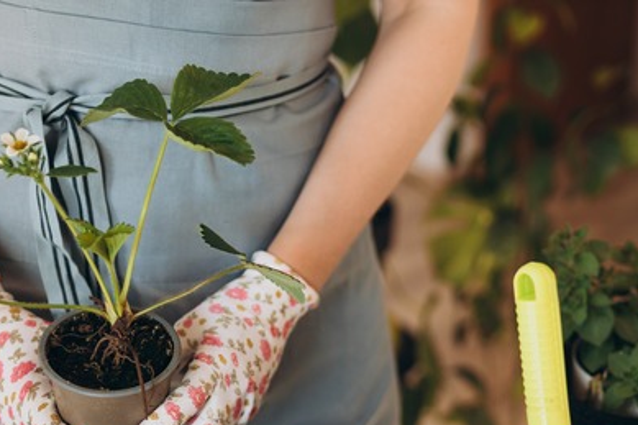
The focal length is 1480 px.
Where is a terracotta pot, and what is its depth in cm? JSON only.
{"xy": [112, 404], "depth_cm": 109.0}
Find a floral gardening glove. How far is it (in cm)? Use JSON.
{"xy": [25, 386], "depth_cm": 115.2}
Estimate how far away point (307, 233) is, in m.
1.33
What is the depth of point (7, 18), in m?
1.29
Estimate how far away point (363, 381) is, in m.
1.48
